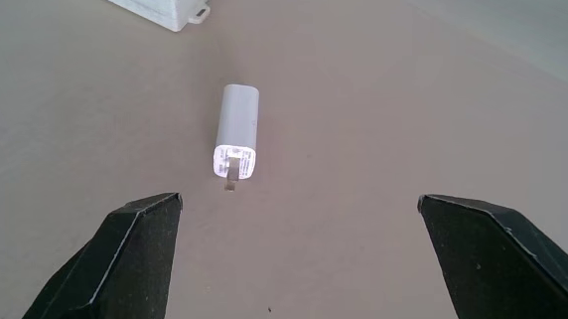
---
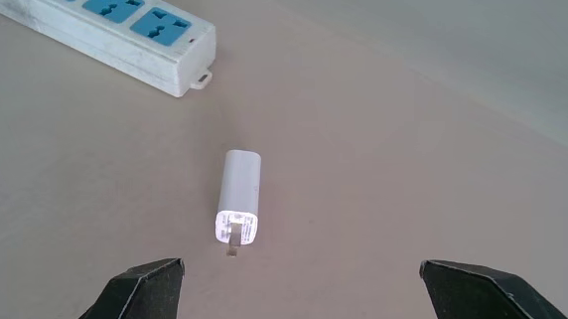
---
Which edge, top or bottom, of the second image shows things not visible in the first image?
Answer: top
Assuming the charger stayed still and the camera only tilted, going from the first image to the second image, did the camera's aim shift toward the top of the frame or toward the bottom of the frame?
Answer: toward the top of the frame
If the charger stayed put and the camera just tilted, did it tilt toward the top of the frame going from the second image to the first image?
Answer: no
